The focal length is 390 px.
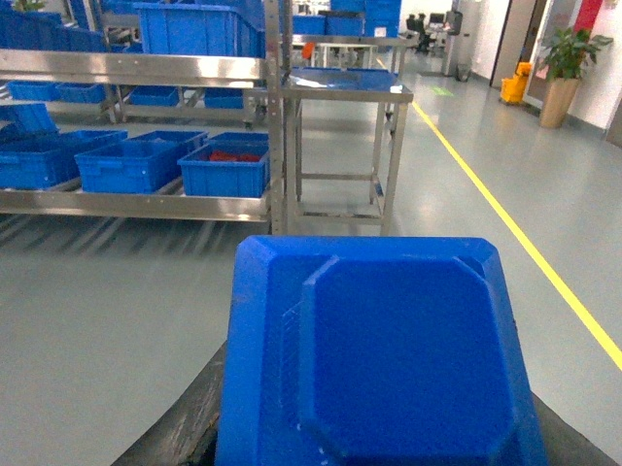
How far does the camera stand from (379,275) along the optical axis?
0.063 meters

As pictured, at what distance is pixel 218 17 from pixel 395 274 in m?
1.522

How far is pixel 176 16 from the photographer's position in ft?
4.349

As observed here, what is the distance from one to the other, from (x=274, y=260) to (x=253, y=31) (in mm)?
1811

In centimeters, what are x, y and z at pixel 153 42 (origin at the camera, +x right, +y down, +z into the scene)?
(-58.3, -70.2, 136.2)

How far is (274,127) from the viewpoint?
1617 millimetres

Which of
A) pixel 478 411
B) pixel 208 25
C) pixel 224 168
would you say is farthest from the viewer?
pixel 224 168

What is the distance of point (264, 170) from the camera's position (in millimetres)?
1750

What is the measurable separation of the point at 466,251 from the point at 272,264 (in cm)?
3.3

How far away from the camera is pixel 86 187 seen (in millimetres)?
1727

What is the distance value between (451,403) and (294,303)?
2.9 cm

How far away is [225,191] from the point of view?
5.502ft

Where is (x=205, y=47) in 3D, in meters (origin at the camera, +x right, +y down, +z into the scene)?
(-0.402, -0.687, 1.368)

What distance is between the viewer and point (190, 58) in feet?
4.491

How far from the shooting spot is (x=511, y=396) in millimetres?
60

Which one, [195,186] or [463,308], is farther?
[195,186]
